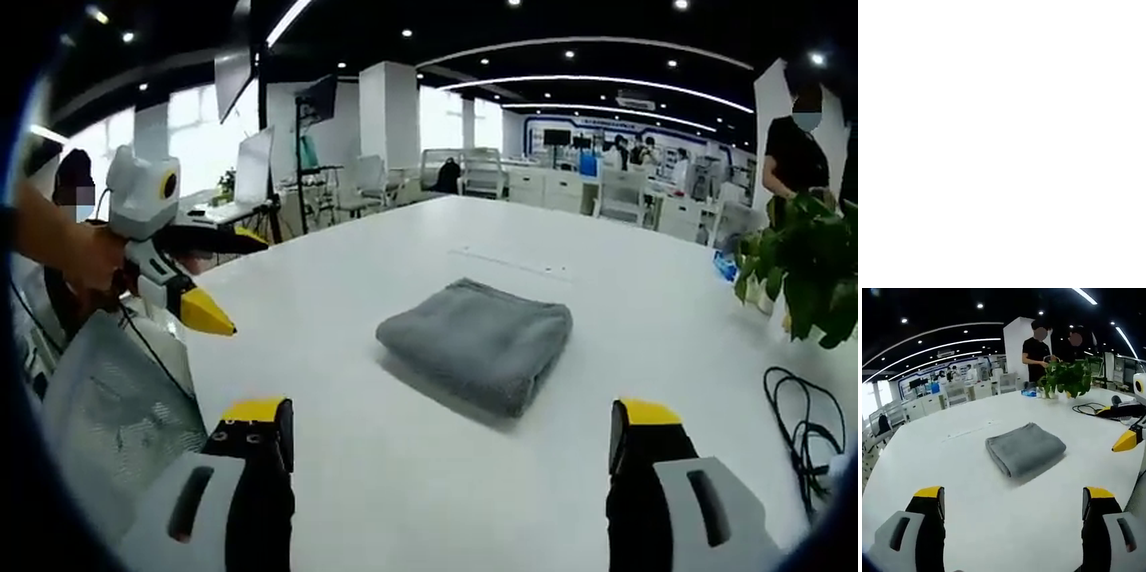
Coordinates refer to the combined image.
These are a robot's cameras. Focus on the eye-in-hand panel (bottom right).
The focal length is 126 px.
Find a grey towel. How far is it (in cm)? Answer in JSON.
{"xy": [1025, 448], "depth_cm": 33.1}
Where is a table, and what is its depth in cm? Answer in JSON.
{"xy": [981, 524], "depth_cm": 18.0}
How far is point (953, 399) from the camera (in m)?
2.332
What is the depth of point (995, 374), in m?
3.142
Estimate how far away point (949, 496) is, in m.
0.235
